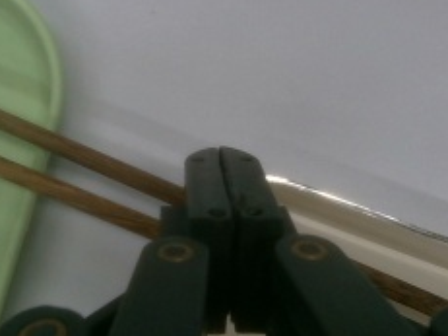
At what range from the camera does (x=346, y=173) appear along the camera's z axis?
14.3cm

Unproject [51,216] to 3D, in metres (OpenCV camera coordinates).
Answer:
(-0.056, 0.016, 0.133)

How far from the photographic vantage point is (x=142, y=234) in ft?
0.427

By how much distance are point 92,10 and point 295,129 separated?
0.076m

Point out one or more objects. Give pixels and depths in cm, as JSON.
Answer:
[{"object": "chopsticks", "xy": [10, 129], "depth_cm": 12.5}]

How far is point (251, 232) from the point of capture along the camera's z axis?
0.076 metres

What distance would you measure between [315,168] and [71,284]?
8.9 centimetres

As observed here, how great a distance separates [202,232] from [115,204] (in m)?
0.061

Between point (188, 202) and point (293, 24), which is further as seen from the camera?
point (293, 24)

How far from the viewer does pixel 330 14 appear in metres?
0.140

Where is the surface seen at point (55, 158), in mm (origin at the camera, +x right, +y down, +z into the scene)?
(-54, -3, 130)

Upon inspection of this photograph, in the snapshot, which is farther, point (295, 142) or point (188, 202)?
point (295, 142)

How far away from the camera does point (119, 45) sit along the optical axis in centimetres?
13.2

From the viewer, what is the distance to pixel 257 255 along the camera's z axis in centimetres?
7.7

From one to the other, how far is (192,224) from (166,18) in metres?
0.083

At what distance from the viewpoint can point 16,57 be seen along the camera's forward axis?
0.125 m

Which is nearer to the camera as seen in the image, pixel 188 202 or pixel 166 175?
pixel 188 202

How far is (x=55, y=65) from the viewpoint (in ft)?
0.406
